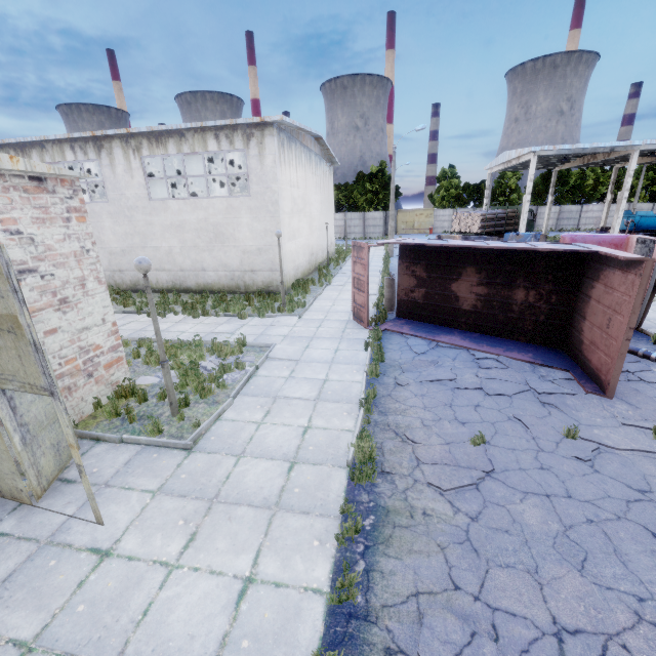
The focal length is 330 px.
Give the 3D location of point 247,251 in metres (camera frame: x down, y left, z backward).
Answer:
(-3.95, 4.17, -16.98)

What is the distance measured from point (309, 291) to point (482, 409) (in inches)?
456

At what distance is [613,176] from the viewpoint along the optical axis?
36.1m

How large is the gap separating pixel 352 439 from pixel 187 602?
3472 mm

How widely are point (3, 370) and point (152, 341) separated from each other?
725cm

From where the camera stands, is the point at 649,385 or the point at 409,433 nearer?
the point at 409,433

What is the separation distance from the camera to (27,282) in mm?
6059

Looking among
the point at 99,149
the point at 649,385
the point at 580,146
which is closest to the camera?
the point at 649,385

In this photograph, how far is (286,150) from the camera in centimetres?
1673

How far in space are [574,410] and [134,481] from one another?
867 centimetres

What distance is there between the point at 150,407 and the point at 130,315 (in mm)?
8930

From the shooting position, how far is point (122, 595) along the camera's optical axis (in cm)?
387

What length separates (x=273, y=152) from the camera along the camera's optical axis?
15.1 metres

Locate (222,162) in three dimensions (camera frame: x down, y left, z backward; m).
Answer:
(-14.34, 9.10, -28.41)

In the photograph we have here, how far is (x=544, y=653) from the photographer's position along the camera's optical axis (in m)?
3.25

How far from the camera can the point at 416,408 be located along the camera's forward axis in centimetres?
727

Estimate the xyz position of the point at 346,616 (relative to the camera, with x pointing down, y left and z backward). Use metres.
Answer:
(3.16, -0.21, -3.60)

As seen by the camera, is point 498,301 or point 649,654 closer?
point 649,654

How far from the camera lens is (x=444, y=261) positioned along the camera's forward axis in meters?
11.1

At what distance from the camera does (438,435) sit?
6398mm

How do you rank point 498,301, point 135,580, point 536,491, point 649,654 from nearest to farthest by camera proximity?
point 649,654, point 135,580, point 536,491, point 498,301

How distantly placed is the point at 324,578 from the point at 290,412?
358cm

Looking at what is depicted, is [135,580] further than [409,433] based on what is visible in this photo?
No
